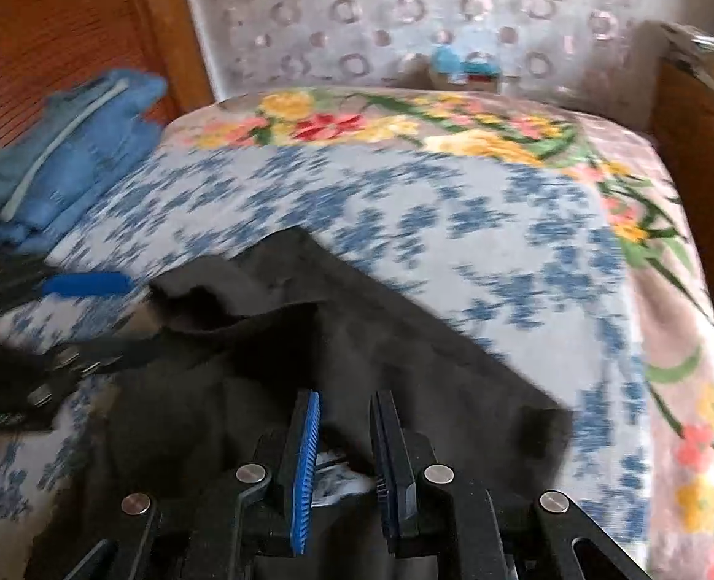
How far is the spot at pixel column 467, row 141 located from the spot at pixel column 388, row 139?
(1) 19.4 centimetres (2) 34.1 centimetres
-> 1
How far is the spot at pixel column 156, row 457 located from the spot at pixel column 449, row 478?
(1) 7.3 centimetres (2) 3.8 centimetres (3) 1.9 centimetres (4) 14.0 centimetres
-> 4
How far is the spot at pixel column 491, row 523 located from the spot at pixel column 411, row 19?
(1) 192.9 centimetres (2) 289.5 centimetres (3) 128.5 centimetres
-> 1
